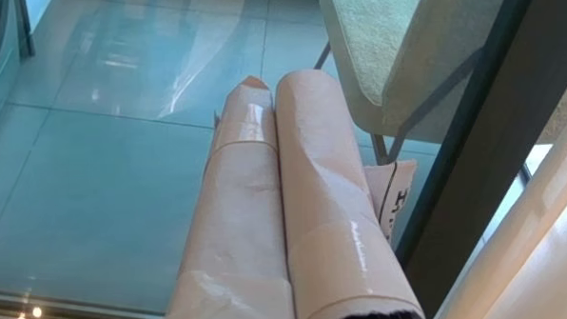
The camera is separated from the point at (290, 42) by seven hundred fifty-one millimetres.
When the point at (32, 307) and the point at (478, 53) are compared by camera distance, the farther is the point at (32, 307).
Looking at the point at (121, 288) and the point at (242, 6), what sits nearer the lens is the point at (242, 6).
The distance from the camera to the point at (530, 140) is seven hundred ninety-eight millimetres.
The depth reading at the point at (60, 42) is seven hundred sixty-four millimetres.
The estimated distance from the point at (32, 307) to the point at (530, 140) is nine hundred seventy-two millimetres.
